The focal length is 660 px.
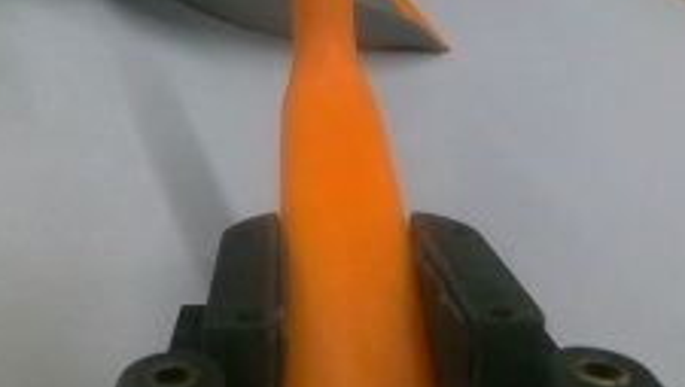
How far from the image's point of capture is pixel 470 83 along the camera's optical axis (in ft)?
1.00

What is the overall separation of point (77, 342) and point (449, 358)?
11.4 cm

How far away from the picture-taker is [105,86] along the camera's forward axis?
0.25 metres

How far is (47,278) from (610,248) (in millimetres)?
181

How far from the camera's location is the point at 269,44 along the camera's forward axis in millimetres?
300

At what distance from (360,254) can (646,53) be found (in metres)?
0.32

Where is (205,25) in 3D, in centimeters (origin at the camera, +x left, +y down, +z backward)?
(6.3, -7.6, -30.2)

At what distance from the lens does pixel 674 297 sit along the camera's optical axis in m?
0.22

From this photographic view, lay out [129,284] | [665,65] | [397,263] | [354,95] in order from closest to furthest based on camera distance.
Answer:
[397,263]
[354,95]
[129,284]
[665,65]

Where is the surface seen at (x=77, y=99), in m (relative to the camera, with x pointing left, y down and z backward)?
(0.099, -0.035, -0.241)

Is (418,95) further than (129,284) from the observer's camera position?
Yes

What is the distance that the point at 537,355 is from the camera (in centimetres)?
7.5

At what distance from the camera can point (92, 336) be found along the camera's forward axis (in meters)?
0.16

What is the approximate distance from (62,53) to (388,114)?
134 millimetres

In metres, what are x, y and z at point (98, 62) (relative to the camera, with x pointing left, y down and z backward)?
(0.098, -0.053, -0.262)

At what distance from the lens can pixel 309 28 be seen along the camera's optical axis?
0.14 meters

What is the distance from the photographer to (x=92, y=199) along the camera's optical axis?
0.662ft

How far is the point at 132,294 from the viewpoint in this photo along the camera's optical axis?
176mm

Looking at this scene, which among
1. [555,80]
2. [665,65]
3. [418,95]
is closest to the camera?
[418,95]

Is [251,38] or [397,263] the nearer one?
[397,263]

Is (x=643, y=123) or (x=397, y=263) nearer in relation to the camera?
(x=397, y=263)
